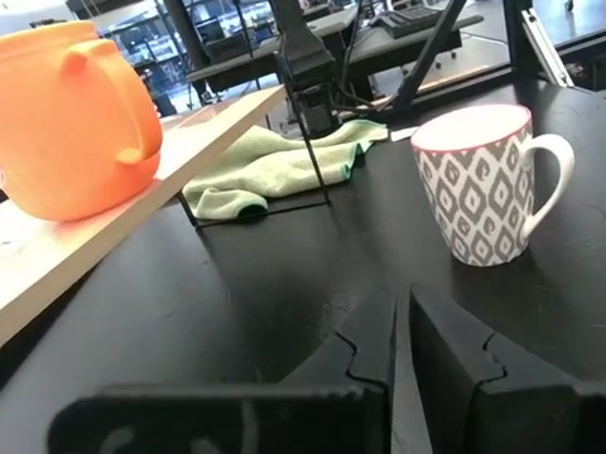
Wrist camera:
Which side of the handle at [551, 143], left or right as the camera sees it, would you poke so that it slides farther from the orange mug at [56, 105]? Return JSON. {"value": "left"}
Which direction, right or left in the image, do you nudge the orange mug at [56, 105] to move it farther from the handle? Return JSON. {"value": "left"}
Would the white mug at [475, 145] mostly fit inside a crop of the image's left half? Return JSON. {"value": "no"}
